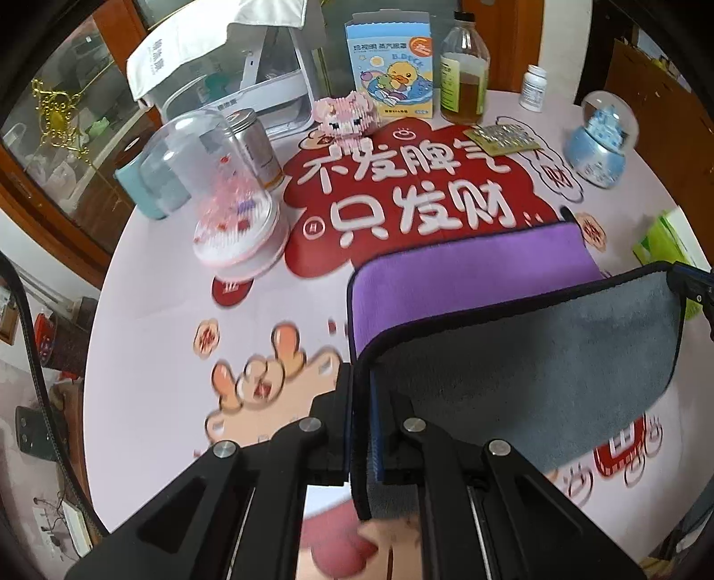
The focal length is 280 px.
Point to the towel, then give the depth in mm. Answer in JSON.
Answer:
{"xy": [473, 272], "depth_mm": 239}

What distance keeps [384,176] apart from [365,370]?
0.272m

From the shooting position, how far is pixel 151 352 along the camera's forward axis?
261 millimetres

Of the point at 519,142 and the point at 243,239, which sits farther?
the point at 519,142

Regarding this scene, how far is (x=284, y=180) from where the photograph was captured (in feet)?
1.122

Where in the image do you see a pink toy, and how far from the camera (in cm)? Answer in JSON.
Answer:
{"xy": [346, 118], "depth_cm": 29.8}

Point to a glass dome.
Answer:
(223,196)

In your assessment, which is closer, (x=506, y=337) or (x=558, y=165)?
(x=506, y=337)

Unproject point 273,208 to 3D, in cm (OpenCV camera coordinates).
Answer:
(-8.2, -9.5, 25.9)

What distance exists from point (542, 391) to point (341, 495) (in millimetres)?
170

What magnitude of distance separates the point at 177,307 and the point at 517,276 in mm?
373

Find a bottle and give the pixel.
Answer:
(464, 76)

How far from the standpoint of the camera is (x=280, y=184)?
0.338 m

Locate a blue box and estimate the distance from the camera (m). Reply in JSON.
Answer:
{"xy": [391, 67], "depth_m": 0.294}

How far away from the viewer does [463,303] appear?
0.229m

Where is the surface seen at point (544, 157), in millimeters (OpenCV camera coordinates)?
(293, -224, 306)

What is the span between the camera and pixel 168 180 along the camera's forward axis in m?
0.170

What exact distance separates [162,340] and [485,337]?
12.88 inches

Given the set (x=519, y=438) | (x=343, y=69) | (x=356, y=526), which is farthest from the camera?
(x=343, y=69)

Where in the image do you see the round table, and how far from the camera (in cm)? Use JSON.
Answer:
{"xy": [179, 312], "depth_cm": 27.7}

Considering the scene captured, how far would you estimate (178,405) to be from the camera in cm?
22.9

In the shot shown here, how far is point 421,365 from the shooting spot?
136 millimetres

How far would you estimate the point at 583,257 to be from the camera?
22.1 cm
